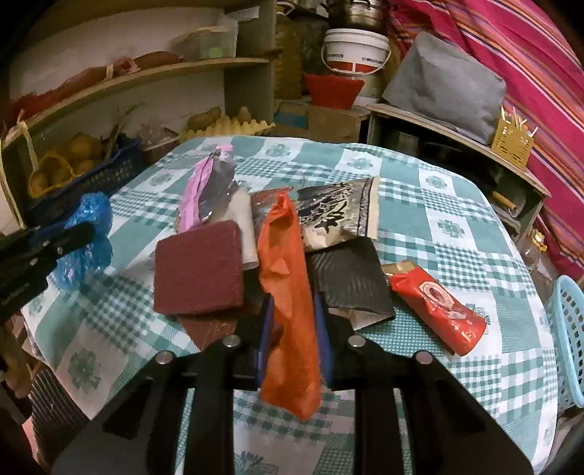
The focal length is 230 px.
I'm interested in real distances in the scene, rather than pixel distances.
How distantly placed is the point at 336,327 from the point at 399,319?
112 millimetres

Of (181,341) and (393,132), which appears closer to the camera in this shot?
(181,341)

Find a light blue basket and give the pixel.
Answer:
[569, 336]

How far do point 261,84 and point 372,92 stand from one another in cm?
48.9

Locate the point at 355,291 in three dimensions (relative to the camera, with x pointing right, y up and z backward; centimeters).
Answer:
(4.1, -3.4, -14.0)

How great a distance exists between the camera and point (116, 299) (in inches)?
6.59

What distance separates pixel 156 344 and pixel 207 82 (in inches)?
37.74

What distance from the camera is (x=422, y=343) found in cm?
14.8

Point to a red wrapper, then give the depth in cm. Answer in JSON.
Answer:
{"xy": [438, 311], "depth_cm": 12.8}

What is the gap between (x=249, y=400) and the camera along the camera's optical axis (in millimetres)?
121

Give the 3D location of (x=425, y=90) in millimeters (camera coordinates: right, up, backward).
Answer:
(504, 568, -598)

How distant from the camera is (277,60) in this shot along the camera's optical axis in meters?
0.634

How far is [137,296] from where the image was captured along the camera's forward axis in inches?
6.80

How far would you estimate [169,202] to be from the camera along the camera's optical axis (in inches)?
11.38

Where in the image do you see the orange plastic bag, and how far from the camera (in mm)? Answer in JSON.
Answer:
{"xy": [288, 285], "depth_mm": 144}

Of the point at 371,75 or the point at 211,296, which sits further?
the point at 371,75

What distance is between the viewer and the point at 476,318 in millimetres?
120

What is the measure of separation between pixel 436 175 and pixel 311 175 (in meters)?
0.270

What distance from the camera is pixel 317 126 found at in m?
0.708

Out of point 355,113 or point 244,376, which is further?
point 355,113
